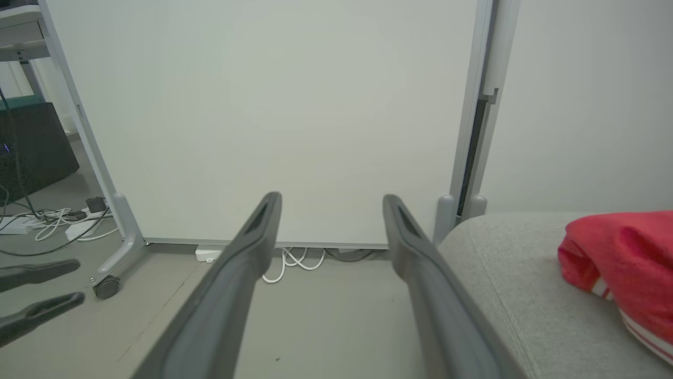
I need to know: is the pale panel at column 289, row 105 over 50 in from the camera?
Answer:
no
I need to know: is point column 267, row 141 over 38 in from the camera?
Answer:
no
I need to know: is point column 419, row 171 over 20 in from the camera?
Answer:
yes
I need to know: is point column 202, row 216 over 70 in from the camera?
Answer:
no
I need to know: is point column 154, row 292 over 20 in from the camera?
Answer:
yes
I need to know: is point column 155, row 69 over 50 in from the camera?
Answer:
no
